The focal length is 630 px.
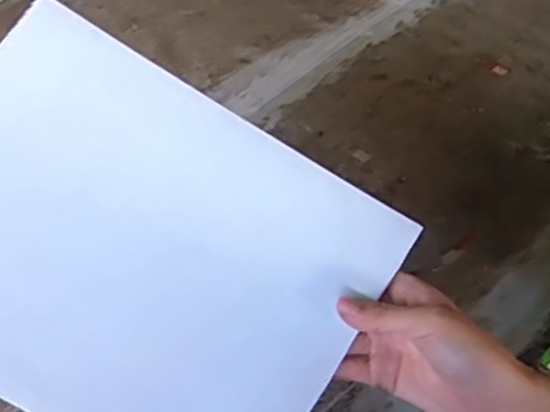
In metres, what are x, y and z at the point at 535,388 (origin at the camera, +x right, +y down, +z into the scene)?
(0.141, 0.099, 0.340)

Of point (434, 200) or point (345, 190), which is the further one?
point (434, 200)

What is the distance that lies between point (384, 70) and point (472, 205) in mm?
217

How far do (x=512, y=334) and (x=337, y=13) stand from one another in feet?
1.578

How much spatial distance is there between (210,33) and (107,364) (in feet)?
1.791

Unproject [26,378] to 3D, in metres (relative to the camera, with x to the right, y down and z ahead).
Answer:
(-0.132, 0.092, 0.327)

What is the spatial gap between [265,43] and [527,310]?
0.444 metres

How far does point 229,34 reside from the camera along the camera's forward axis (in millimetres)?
805

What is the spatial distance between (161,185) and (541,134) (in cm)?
49.4

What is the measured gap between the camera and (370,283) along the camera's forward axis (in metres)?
0.376

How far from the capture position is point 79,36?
0.397 meters

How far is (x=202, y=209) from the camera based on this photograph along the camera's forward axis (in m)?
0.383

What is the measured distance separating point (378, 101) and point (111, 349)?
1.587 feet

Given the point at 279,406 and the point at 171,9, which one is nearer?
the point at 279,406

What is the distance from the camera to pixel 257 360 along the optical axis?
0.359 metres

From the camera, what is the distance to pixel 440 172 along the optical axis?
65.3 centimetres

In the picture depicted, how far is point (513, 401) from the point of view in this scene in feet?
1.123

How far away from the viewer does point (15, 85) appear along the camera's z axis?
1.264 feet

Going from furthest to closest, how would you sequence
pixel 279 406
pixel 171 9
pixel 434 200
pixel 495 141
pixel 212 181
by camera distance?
1. pixel 171 9
2. pixel 495 141
3. pixel 434 200
4. pixel 212 181
5. pixel 279 406

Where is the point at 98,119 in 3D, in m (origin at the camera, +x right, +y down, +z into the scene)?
(-0.108, -0.052, 0.387)

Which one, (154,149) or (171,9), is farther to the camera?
(171,9)

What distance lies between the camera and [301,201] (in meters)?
0.385

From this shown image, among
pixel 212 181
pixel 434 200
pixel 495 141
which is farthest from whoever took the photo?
pixel 495 141
